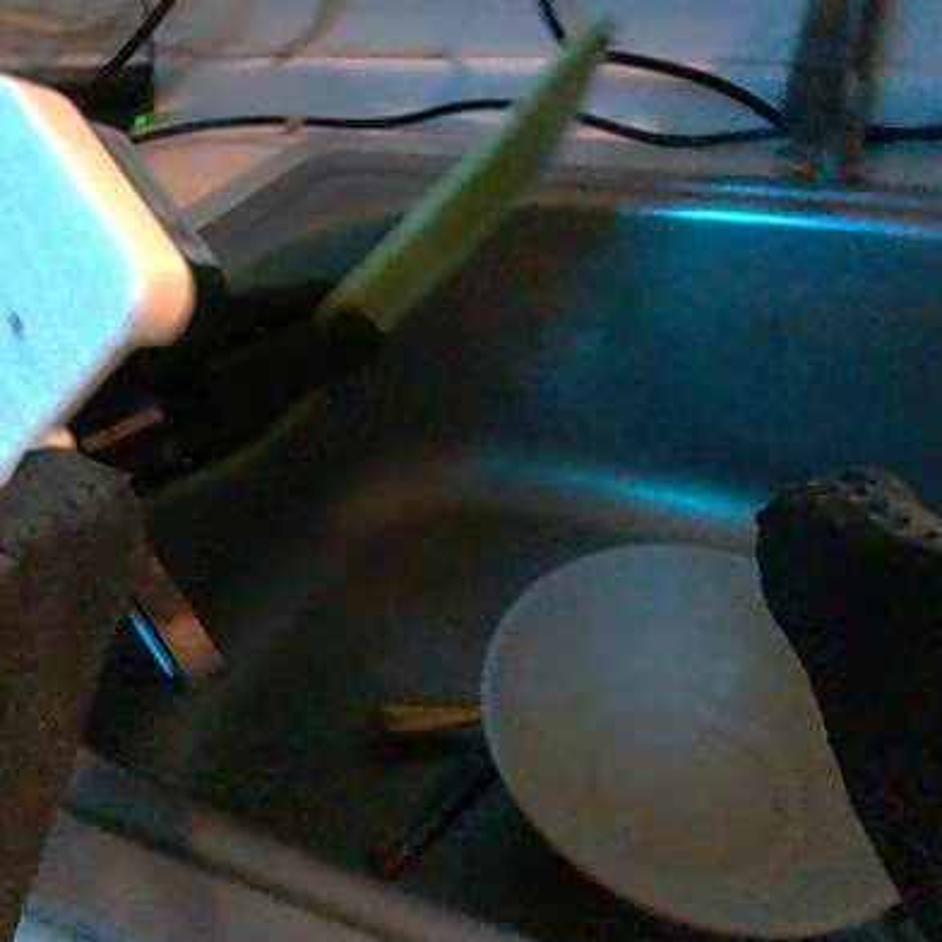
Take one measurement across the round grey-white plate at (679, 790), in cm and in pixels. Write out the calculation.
Physical size ≈ 15.2 cm
Edge pixels: (583, 558), (741, 938)
Size in pixels = √((741 - 583)² + (938 - 558)²) = 412 px
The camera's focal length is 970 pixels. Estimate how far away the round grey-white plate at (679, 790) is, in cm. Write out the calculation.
Distance = focal length · physical size / size in pixels = 970 · 15.2 / 412 = 35.8 cm
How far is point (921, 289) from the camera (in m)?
0.407
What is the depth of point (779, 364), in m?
0.446
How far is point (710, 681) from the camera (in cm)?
38.1
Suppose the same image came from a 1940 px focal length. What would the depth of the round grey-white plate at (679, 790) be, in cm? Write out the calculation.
Distance = focal length · physical size / size in pixels = 1940 · 15.2 / 412 = 71.6 cm
